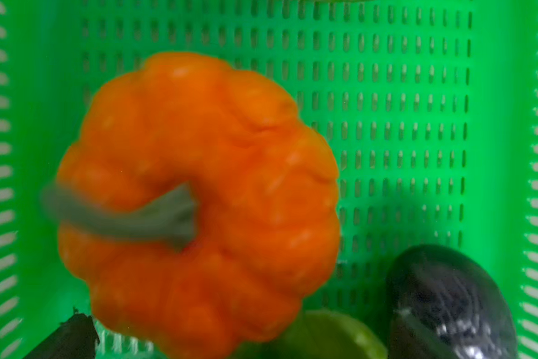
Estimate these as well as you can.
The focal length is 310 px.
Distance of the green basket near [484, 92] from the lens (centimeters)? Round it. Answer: 14 centimeters.
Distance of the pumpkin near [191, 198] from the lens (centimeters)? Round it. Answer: 7 centimeters.
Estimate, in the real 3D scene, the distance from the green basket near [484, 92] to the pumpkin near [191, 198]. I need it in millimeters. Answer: I'd say 145 millimeters.
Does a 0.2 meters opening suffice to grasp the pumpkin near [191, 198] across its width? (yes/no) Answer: yes
